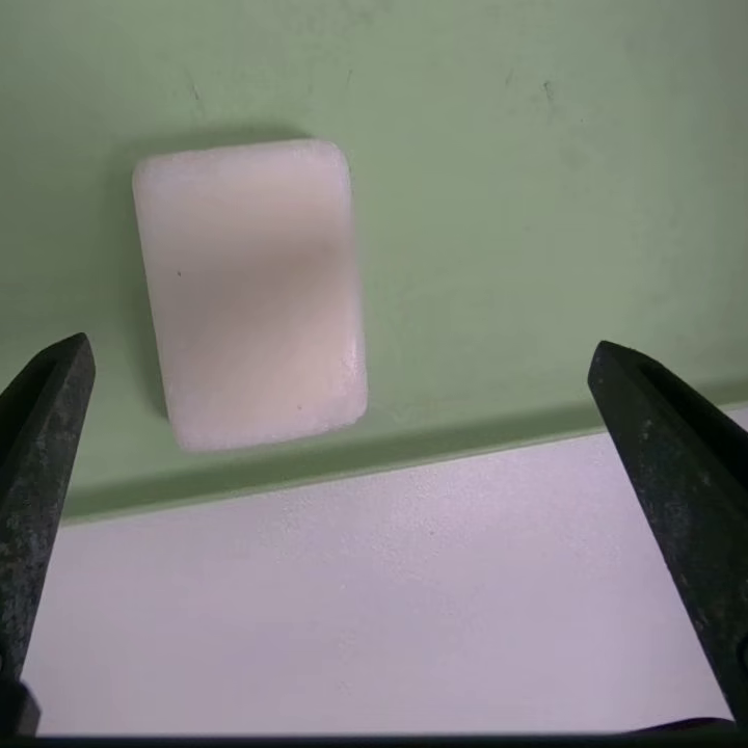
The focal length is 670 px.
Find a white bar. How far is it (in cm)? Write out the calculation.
Pixel: (254, 296)
Endpoints: (235, 146), (276, 443)
Span in pixels = √((276 - 235)² + (443 - 146)²) = 300 px
Real span ≈ 8.4 cm
Depth = focal length · real span / span in pixels = 670 · 8.4 / 300 = 18.8 cm
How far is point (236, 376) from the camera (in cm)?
19.0
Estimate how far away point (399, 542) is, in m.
0.243
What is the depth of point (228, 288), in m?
0.184
